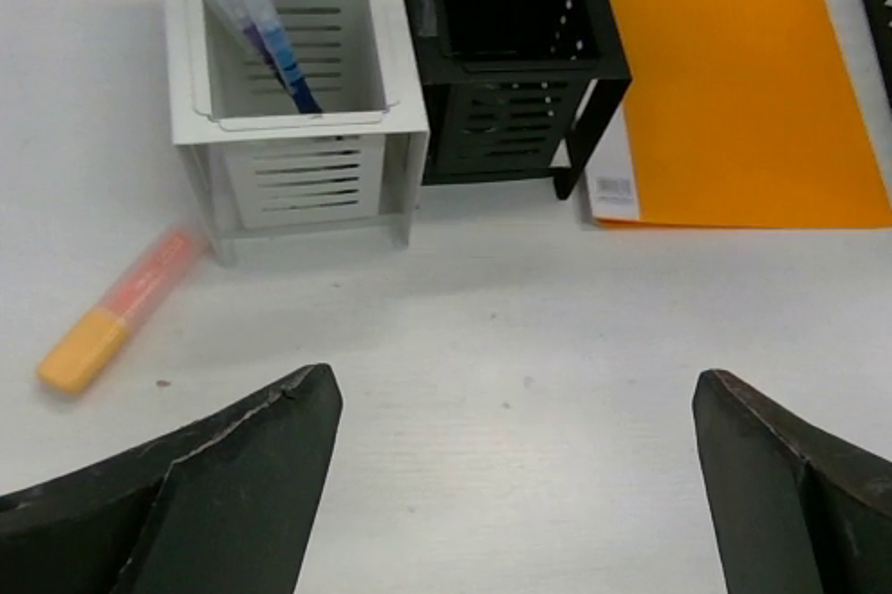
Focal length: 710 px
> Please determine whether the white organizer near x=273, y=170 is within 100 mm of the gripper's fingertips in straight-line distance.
No.
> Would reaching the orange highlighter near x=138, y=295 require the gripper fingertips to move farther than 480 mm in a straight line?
No.
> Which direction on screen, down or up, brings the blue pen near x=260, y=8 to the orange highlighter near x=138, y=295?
Down.
